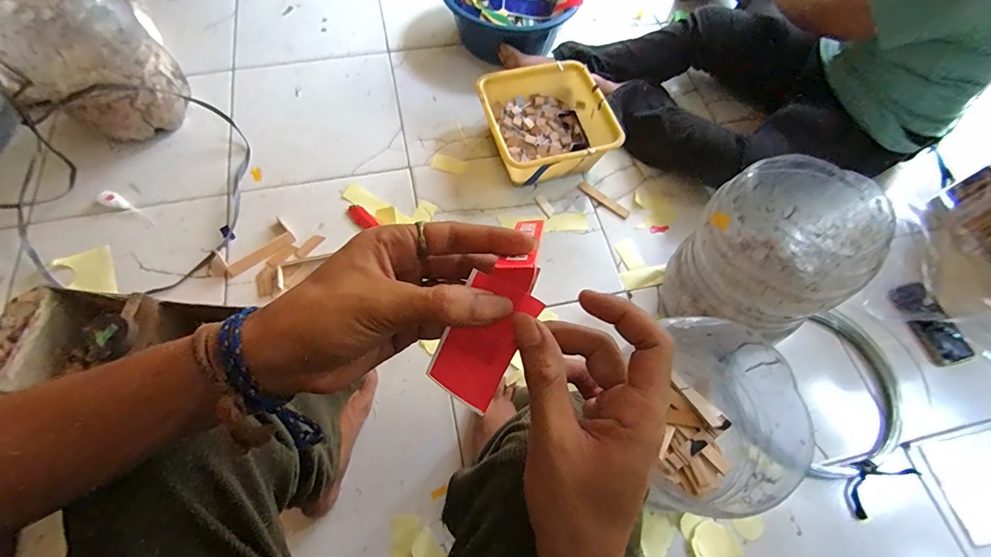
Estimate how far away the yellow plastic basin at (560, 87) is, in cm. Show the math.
Opposite edges: (494, 142), (609, 104)
Actual size ~ 27.7 cm
Apparent size = sqrt((609 - 494)**2 + (142 - 104)**2) = 121 px
Focal length ~ 430 px
Depth = focal length * actual size / apparent size = 430 * 27.7 / 121 = 98.4 cm
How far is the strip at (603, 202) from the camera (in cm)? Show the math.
Opposite edges: (578, 184), (628, 216)
Actual size ~ 13.7 cm
Apparent size = sqrt((628 - 578)**2 + (216 - 184)**2) = 59 px
Depth = focal length * actual size / apparent size = 430 * 13.7 / 59 = 99.8 cm
